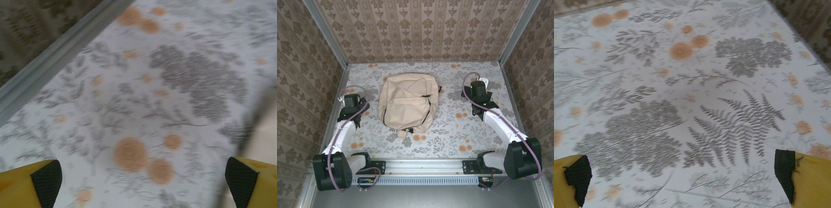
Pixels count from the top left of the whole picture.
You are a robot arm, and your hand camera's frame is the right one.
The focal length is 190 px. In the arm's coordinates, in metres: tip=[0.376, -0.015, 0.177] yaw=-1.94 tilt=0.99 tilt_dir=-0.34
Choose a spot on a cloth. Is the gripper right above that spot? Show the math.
Cloth: pixel (682, 169)
Going straight down, the gripper lands at: (689, 190)
Gap right in the picture ≈ -0.007 m
Gap up in the picture ≈ 0.023 m
Picture right, in the arm's axes = (cos(yaw), sin(yaw)) = (cos(-1.94), sin(-1.94)) = (-0.361, -0.933)
Picture up, in the arm's axes = (-sin(yaw), cos(yaw)) = (0.933, -0.361)
Move = gap right · picture right + gap up · picture up = -0.007 · (-0.361, -0.933) + 0.023 · (0.933, -0.361) = (0.024, -0.002) m
Goal = tip + move = (0.376, -0.015) + (0.024, -0.002) = (0.400, -0.017) m
Length of the move = √(0.024² + (-0.002)²) = 0.024 m
Lined up (within 0.02 m)? 0.024 ≥ 0.02, so no
